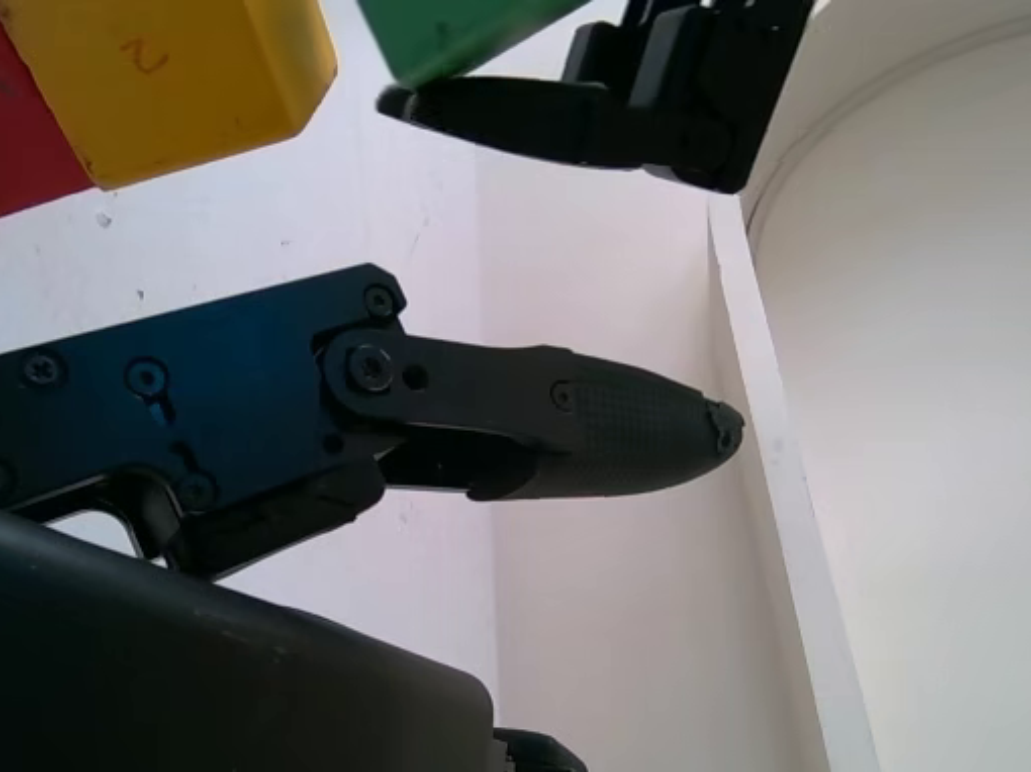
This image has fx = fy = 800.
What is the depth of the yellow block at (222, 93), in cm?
16.2
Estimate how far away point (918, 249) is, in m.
0.953
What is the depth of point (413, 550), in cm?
51.0
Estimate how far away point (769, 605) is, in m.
0.748
